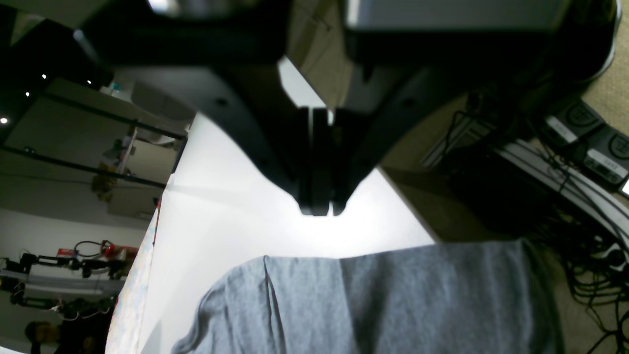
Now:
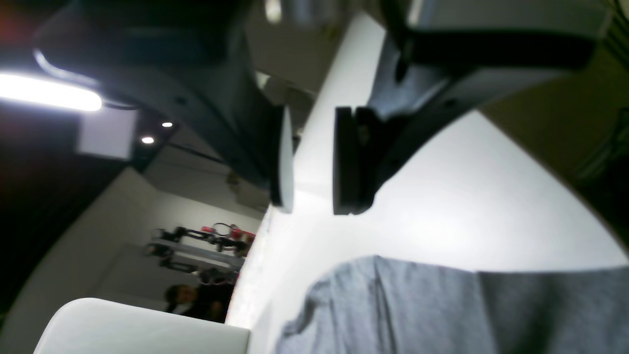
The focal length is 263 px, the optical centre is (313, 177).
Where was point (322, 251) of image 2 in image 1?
[214, 259]
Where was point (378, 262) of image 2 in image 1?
[267, 262]
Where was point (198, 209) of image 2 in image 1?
[51, 228]
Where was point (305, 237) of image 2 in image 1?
[196, 246]
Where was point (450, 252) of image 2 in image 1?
[322, 244]
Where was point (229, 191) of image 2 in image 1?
[97, 200]
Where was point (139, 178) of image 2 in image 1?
out of view
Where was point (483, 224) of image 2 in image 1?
[344, 217]
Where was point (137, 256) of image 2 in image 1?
out of view
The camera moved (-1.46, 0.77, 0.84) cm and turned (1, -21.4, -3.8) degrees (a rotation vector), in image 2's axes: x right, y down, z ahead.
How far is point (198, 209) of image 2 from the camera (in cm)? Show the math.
Same point in image 1: (51, 228)
Lens distortion: small
With the camera's turn undone = (51, 228) rotated by (-1, 21.4, 3.8) degrees = (196, 210)
Shift in x = 196 - 198 = -2 px, too small to triangulate
Estimated depth ~ 407.8 cm
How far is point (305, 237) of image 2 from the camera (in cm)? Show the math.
Same point in image 1: (196, 246)
Lens distortion: small
With the camera's turn undone = (196, 246) rotated by (-1, 21.4, 3.8) degrees = (297, 240)
Shift in x = 297 - 305 = -8 px, too small to triangulate
Estimated depth ~ 53.8 cm
